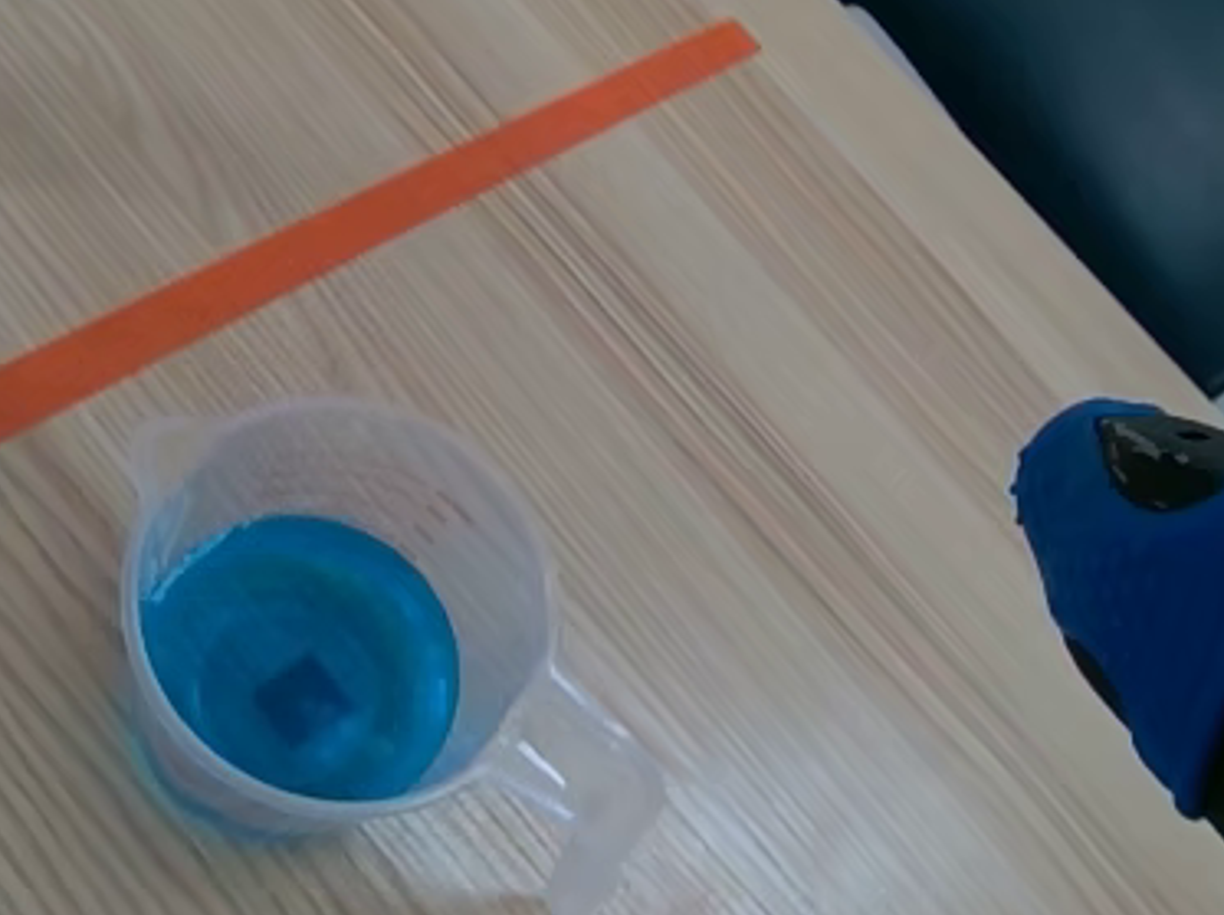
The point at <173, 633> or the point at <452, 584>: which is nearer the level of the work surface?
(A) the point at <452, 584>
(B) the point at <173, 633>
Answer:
(B) the point at <173, 633>
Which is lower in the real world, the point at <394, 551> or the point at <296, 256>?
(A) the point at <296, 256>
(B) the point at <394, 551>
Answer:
(A) the point at <296, 256>
